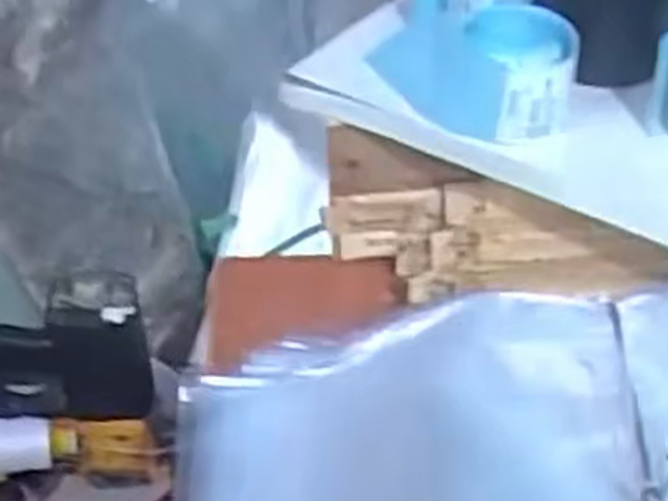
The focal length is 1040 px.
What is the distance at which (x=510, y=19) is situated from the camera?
0.603m

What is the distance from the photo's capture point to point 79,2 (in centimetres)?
93.4

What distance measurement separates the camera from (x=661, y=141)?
0.580m

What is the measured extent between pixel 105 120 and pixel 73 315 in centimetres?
20.2

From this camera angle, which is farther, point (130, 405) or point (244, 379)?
point (130, 405)

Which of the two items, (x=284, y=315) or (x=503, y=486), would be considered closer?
(x=503, y=486)

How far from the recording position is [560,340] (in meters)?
0.552

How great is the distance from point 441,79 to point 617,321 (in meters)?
0.175

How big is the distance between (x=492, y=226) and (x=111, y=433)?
481 millimetres

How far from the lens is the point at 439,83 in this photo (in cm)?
62.1

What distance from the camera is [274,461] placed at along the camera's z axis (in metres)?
0.559

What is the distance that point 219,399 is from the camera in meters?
0.603

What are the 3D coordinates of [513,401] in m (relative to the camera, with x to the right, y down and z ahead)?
(0.094, 0.079, 0.536)

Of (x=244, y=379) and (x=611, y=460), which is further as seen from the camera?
(x=244, y=379)

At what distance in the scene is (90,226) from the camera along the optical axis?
1071mm

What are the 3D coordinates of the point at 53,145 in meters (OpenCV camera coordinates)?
(-0.254, -0.094, 1.029)

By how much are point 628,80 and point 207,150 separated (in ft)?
2.320

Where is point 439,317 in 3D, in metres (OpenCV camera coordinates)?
(0.060, 0.038, 0.591)

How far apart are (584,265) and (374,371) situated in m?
0.148

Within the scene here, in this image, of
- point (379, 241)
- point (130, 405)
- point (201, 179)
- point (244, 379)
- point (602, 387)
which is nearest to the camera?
point (602, 387)

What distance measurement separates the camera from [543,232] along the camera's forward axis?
25.07 inches

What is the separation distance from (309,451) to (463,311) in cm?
11.6

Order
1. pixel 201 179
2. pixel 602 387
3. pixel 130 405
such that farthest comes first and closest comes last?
1. pixel 201 179
2. pixel 130 405
3. pixel 602 387
